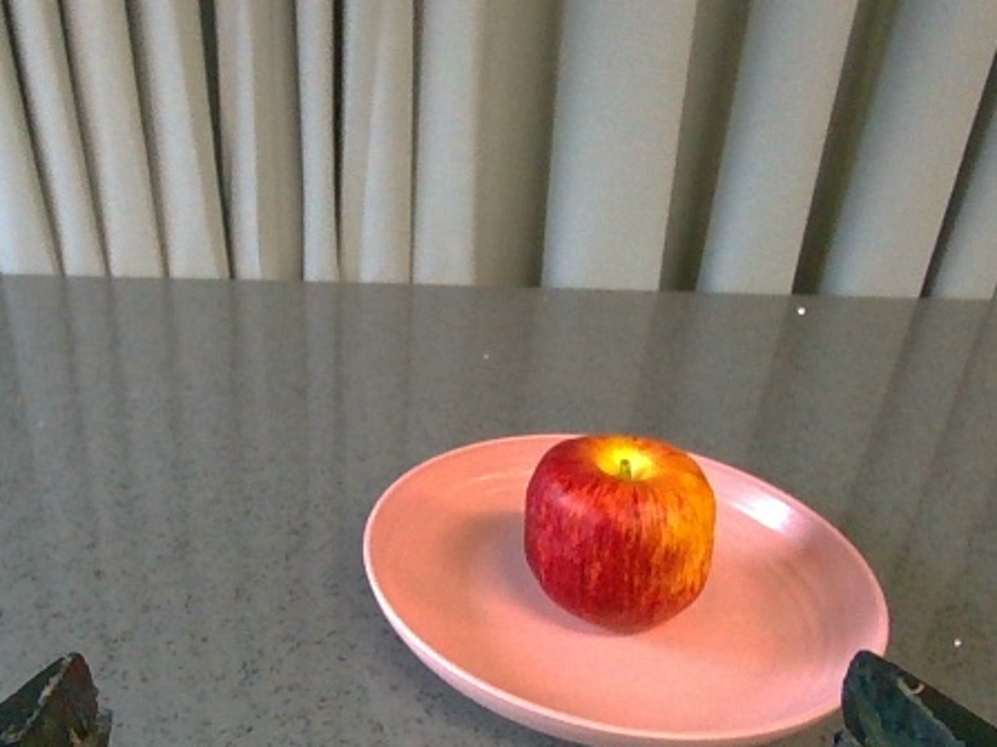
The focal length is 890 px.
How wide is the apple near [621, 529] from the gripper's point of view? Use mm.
67 mm
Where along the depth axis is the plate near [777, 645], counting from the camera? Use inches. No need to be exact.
13 in
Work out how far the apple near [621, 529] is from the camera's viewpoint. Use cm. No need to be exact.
30 cm
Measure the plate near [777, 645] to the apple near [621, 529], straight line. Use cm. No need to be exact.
8 cm
